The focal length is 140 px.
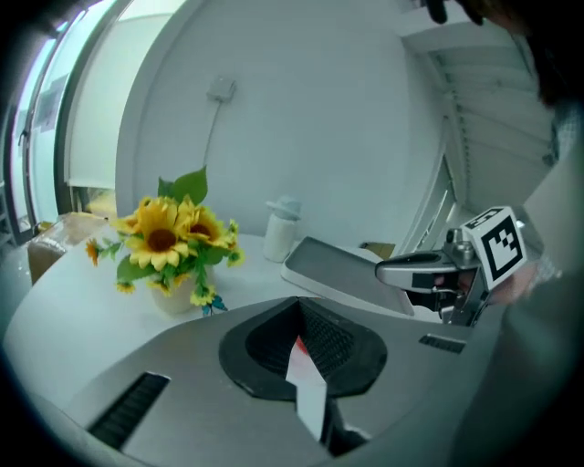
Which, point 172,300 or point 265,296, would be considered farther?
point 265,296

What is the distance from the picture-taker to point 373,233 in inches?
39.38

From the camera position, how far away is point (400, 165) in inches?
31.45

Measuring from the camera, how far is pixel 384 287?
38.4 cm

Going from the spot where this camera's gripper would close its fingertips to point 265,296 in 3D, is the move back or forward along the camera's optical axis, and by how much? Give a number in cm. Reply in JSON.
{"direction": "forward", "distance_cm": 15.9}

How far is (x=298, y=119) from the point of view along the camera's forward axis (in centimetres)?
46.7

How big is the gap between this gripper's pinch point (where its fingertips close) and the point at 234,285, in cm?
21.8

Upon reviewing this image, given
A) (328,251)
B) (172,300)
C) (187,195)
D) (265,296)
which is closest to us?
(172,300)

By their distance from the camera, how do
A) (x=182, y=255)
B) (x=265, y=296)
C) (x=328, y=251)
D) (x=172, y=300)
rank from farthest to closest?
(x=328, y=251) → (x=265, y=296) → (x=172, y=300) → (x=182, y=255)

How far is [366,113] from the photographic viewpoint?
1.770ft

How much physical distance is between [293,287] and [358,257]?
0.32m

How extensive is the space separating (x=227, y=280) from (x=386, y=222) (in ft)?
3.85

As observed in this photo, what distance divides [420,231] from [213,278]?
3159 mm

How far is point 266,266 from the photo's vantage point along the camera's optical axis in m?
0.36

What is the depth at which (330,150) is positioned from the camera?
579 millimetres

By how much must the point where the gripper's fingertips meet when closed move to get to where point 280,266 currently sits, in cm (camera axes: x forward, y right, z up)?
(26.8, -4.7, -4.2)

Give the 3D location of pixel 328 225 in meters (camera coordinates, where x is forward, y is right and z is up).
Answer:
(0.773, 0.195, 0.040)

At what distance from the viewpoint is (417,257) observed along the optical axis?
0.16m

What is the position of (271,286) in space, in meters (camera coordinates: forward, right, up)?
(0.300, -0.053, -0.124)

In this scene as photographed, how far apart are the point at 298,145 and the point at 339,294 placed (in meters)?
0.56

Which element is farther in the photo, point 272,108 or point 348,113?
point 348,113

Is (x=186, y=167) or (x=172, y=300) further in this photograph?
(x=186, y=167)

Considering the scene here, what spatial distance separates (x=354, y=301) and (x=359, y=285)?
0.09 metres

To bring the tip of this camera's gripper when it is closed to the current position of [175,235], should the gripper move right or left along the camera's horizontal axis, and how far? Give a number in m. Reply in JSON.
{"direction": "left", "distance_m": 0.156}

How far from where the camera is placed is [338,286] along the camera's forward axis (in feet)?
1.10

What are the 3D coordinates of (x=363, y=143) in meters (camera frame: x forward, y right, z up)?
(0.618, 0.368, 0.477)

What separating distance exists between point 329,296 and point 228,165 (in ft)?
1.79
